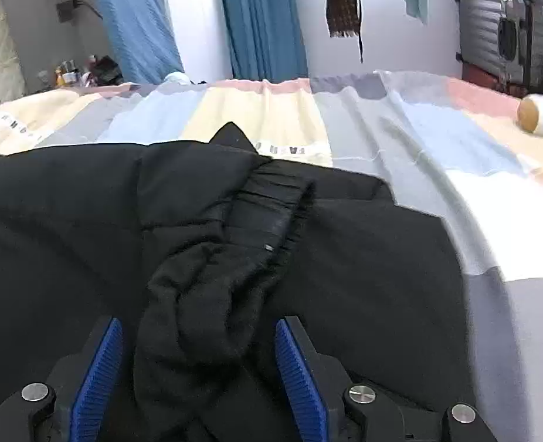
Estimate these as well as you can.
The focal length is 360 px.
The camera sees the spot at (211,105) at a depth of 24.7in.
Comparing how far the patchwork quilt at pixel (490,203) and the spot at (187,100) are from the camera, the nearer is the patchwork quilt at pixel (490,203).
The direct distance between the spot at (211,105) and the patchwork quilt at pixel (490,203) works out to 19.1in.
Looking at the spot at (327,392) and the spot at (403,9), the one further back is the spot at (403,9).
